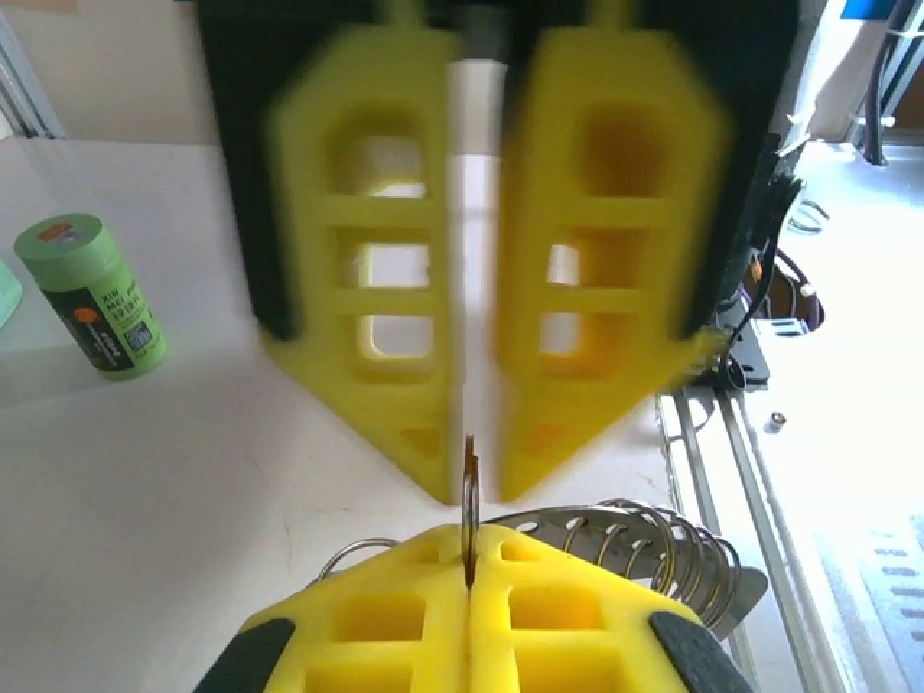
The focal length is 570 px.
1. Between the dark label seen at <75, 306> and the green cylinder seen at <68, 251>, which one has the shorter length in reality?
the dark label
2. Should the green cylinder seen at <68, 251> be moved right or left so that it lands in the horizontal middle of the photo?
right
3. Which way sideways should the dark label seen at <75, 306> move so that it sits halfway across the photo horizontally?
right
